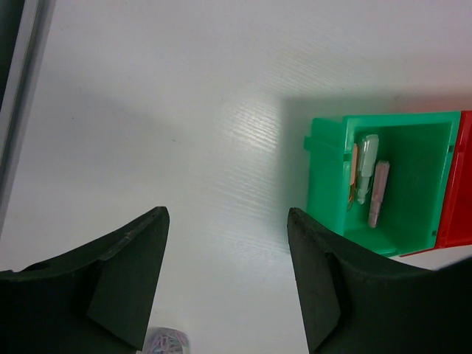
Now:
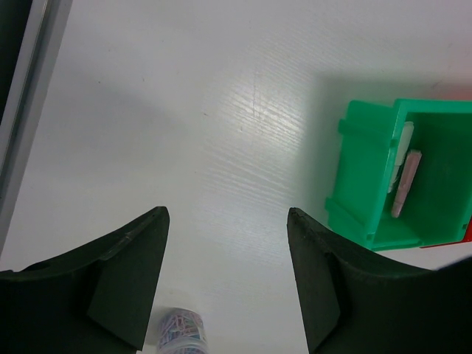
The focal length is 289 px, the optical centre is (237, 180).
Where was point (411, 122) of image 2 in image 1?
[375, 135]
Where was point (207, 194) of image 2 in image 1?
[182, 215]
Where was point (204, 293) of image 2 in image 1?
[188, 312]
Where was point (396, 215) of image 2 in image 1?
[373, 225]
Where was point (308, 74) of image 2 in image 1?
[269, 96]
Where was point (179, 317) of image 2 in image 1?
[164, 337]
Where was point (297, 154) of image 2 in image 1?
[267, 172]
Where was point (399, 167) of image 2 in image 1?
[369, 178]
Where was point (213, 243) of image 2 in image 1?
[192, 262]
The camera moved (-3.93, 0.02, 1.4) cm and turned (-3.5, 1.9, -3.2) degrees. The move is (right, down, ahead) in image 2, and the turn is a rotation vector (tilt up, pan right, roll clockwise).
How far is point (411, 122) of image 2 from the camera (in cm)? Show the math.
In image 1: (375, 135)
Lens distortion: small
Without the rotation = (375, 135) rotated by (3.5, -1.9, 3.2) degrees = (368, 125)
Shift in x = 368 - 411 = -43 px
Pixels from centre = 368 - 237 = 131 px
Depth = (focal length × move right - pixels from centre × move ahead) / shift = (289 × (-3.93) - 131 × 1.4) / (-43) = (-1135.77 - 183.4) / (-43) = -1319.17 / (-43) = 30.7 cm
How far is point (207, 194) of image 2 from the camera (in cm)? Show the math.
In image 1: (182, 215)
Lens distortion: small
Without the rotation = (182, 215) rotated by (3.5, -1.9, 3.2) degrees = (171, 194)
Shift in x = 171 - 207 = -36 px
Pixels from centre = 171 - 237 = -66 px
Depth = (focal length × move right - pixels from centre × move ahead) / shift = (289 × (-3.93) - (-66) × 1.4) / (-36) = (-1135.77 - (-92.4)) / (-36) = -1043.37 / (-36) = 29.0 cm
